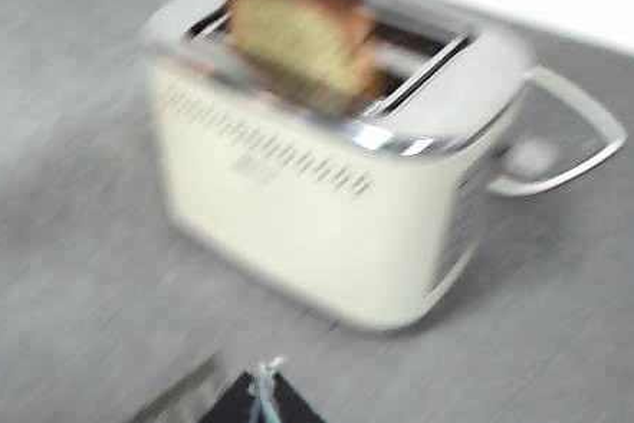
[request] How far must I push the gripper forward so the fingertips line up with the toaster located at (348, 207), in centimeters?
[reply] ~27 centimeters
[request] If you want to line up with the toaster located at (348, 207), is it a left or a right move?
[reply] Right
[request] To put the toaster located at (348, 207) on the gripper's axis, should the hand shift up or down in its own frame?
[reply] Down
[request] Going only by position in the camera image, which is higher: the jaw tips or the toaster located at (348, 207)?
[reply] The toaster located at (348, 207)
